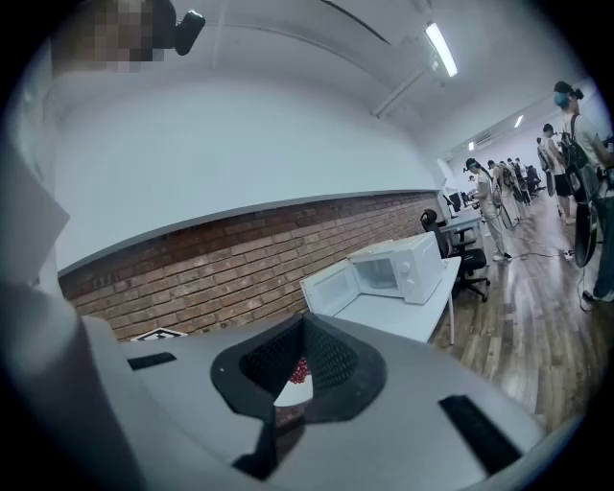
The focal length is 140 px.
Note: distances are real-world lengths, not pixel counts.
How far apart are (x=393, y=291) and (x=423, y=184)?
2.284 m

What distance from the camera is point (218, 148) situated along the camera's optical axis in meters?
0.636

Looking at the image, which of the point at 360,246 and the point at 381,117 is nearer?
the point at 360,246

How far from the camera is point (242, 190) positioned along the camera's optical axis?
0.666 m

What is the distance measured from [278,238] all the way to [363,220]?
0.761 meters

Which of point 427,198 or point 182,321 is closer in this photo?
point 182,321

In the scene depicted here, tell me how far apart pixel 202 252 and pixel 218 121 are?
0.809 metres

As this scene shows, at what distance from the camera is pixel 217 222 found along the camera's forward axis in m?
0.717

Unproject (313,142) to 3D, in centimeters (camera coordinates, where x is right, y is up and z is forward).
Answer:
(3.7, 76.0, 95.1)

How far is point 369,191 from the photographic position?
1131 millimetres

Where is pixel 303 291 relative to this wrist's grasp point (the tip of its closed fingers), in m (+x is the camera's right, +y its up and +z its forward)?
(-0.016, -0.184, 0.605)

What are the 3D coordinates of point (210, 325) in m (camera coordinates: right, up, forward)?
(-0.495, -0.413, 0.598)

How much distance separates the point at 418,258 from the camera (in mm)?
507

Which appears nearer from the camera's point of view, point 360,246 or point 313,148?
point 313,148

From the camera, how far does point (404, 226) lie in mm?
1514

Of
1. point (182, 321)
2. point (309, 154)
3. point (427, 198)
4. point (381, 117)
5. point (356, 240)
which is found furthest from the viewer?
point (427, 198)

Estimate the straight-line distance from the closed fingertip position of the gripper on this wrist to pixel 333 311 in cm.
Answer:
72.2

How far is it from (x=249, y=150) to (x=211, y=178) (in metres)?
0.285

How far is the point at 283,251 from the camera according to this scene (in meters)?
0.850

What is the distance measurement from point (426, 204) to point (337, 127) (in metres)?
2.060

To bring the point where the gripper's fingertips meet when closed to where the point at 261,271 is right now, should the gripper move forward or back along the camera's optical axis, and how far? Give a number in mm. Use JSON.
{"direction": "forward", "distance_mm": 664}

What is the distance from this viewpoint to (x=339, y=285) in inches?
32.12

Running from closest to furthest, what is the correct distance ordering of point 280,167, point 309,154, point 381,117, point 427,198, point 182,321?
point 182,321, point 280,167, point 309,154, point 381,117, point 427,198

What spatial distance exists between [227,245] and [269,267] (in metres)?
0.256

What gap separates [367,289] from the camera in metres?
0.826

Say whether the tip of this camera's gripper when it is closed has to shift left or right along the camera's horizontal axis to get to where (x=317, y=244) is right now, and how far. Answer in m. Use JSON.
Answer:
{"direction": "right", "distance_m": 0.066}

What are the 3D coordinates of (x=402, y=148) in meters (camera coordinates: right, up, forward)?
(1.547, 1.582, 1.879)
